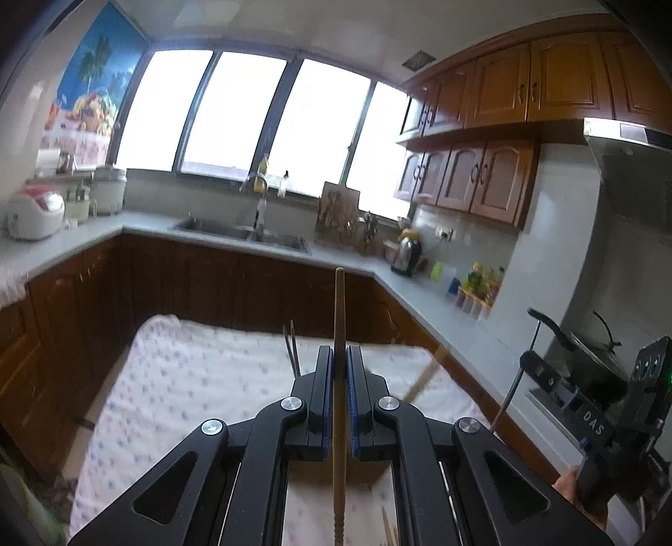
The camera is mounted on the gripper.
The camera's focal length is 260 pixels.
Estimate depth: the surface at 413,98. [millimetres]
That's 1516 mm.
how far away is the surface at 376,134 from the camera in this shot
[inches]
Around 71.5 in.
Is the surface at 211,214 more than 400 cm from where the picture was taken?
no
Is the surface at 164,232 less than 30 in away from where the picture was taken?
no
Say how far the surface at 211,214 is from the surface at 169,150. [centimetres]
Looks like 68.2 cm.
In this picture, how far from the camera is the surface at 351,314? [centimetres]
That's 146.9 cm.
